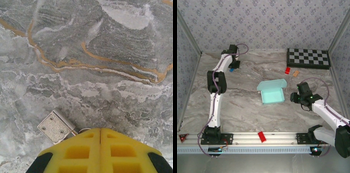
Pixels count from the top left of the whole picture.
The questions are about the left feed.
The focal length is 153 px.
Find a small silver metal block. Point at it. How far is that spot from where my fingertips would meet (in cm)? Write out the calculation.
Where the fingertips would meet: at (99, 137), depth: about 9.3 cm
Small silver metal block: at (55, 126), depth: about 9.9 cm
Forward = object depth - fingertip depth = 9.9 - 9.3 = 0.6 cm
Right of the fingertips: about -2.9 cm
Down from the fingertips: about -0.5 cm
Distance = sqrt(forward^2 + right^2 + down^2) = sqrt(0.6^2 + (-2.9)^2 + (-0.5)^2) = 3.0 cm
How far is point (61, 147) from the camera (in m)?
0.068
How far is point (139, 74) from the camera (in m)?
0.087
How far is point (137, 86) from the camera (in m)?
0.088
